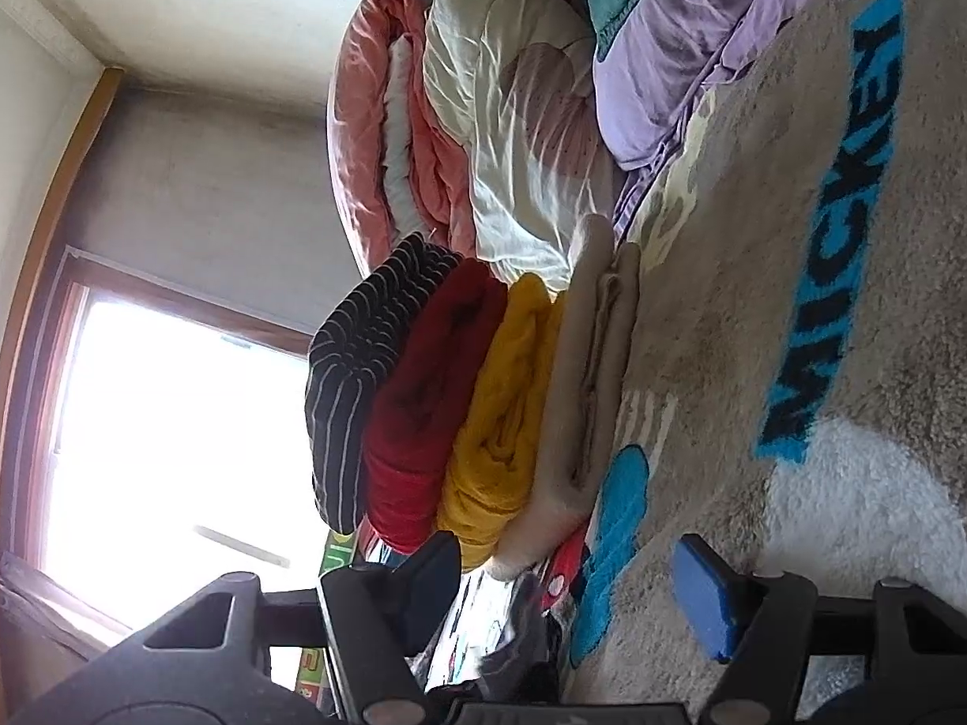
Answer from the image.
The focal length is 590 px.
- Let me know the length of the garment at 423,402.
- 21.2 centimeters
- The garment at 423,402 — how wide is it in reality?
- 5.5 centimeters
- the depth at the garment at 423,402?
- 34.4 centimeters
